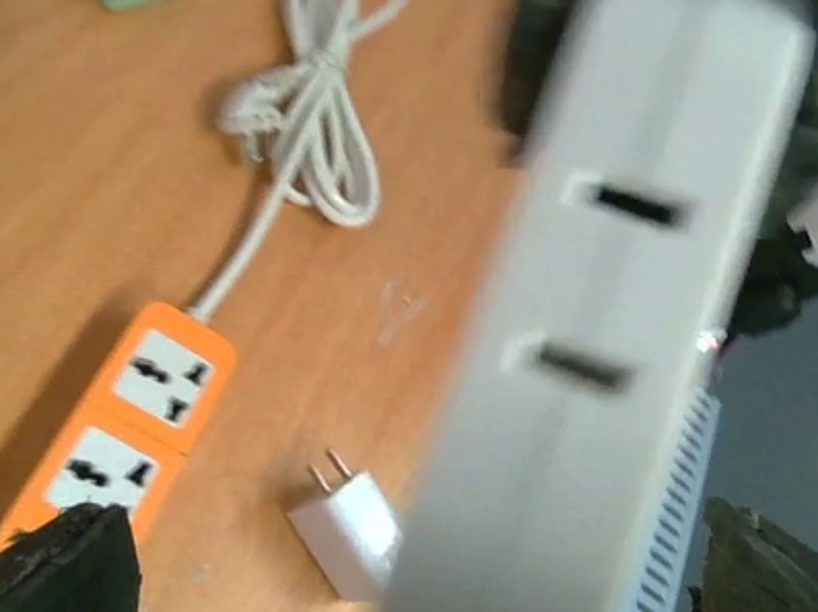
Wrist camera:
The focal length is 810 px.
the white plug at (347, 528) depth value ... 349 mm.
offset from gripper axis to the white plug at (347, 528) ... 30 mm to the left, 182 mm down.
